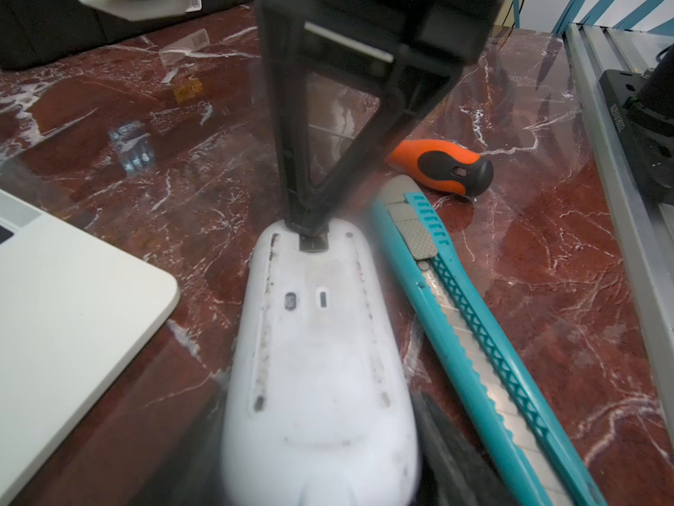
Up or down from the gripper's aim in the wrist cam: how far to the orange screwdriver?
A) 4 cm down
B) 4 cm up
B) 4 cm up
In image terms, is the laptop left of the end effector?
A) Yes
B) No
A) Yes
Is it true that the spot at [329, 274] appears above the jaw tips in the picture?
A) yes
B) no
A) yes
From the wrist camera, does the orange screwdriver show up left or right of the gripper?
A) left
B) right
B) right
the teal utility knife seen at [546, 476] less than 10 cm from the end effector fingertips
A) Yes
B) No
A) Yes
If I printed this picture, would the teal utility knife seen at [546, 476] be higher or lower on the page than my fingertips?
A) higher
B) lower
B) lower
